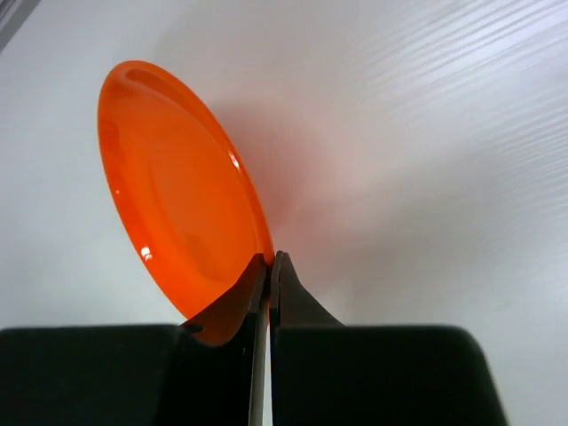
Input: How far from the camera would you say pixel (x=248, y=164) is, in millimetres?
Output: ~234 mm.
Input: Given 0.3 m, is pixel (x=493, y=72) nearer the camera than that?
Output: Yep.
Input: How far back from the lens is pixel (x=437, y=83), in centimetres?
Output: ~17.4 cm.
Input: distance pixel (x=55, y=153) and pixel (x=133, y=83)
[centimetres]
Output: ~22.4 cm.
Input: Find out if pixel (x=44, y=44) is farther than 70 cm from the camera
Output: Nope.
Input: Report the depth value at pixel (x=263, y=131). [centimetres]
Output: ~22.3 cm.
